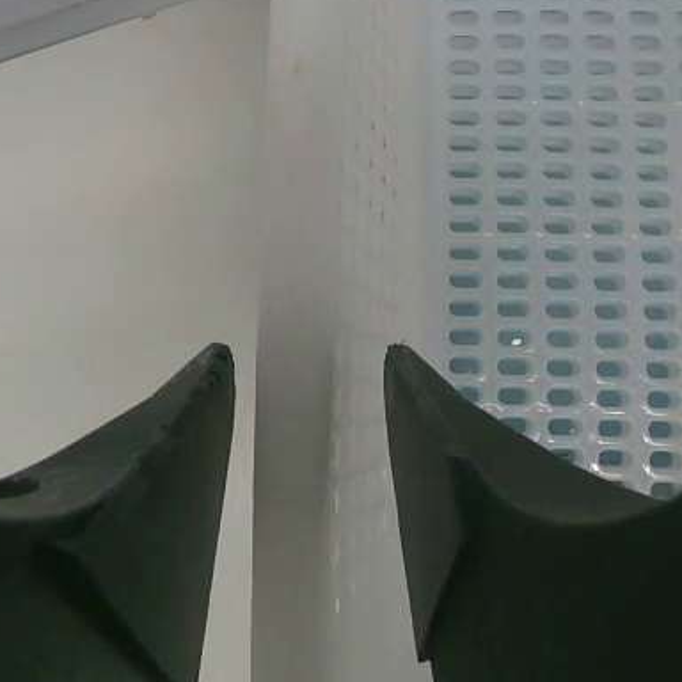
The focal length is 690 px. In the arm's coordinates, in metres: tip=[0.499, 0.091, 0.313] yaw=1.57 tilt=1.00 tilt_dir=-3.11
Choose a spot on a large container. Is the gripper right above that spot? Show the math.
Large container: at (597, 201)
Where the gripper would land: (310, 358)
Gap right in the image ≈ 0.106 m
Gap up in the image ≈ 0.061 m
Image right, in the arm's axes = (cos(yaw), sin(yaw)) = (cos(1.57), sin(1.57)) = (0.001, 1.000)
Image up, in the arm's axes = (-sin(yaw), cos(yaw)) = (-1.000, 0.001)
Move = gap right × image right + gap up × image up = 0.106 × (0.001, 1.000) + 0.061 × (-1.000, 0.001) = (-0.061, 0.106) m
New position = tip + move = (0.499, 0.091) + (-0.061, 0.106) = (0.438, 0.197) m
Distance to move = √((-0.061)² + 0.106²) = 0.122 m
Lined up (within 0.02 m)? 0.122 ≥ 0.02, so no
